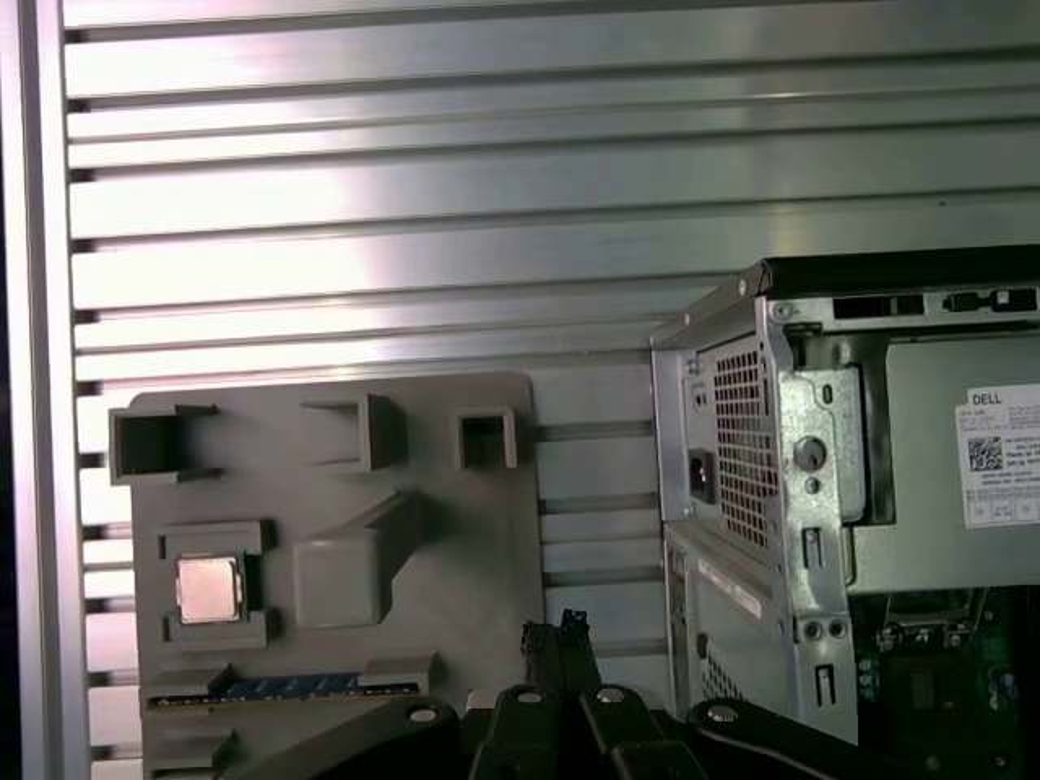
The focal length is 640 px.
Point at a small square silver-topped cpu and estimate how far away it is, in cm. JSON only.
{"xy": [207, 580], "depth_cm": 33.2}
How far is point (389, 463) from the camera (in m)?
0.342
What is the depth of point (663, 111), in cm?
36.1
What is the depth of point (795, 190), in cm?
36.0
